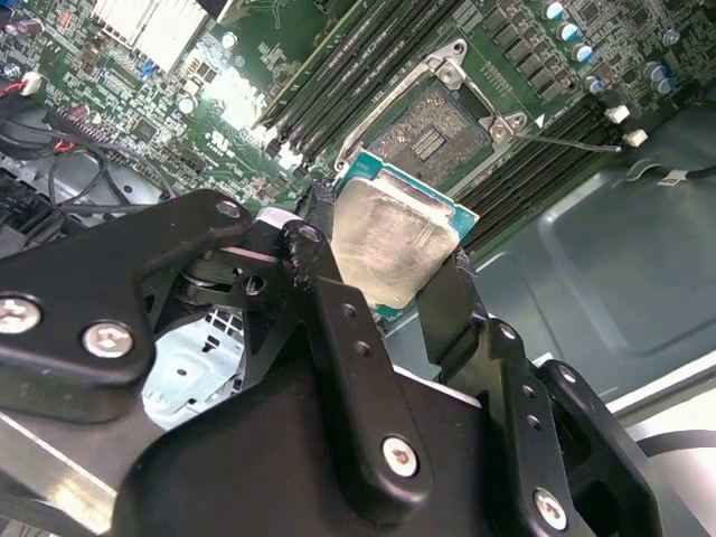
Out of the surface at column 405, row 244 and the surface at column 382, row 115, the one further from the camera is the surface at column 382, row 115.
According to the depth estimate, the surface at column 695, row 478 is 29.7 centimeters from the camera.
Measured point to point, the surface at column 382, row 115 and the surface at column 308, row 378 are 21.4 centimeters apart.
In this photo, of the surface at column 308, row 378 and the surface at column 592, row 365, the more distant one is the surface at column 592, row 365.
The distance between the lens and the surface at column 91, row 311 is 6.2 centimeters.
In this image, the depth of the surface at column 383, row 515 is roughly 5.8 centimeters.
